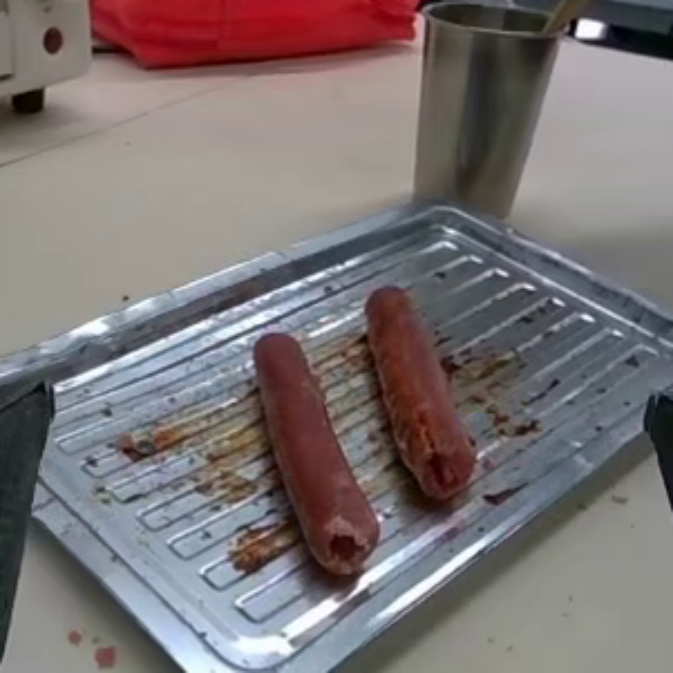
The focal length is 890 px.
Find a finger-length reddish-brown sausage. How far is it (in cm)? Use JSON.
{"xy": [338, 522], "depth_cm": 21.4}
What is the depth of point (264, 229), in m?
0.387
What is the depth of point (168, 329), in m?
0.302
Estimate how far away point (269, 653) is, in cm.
19.2
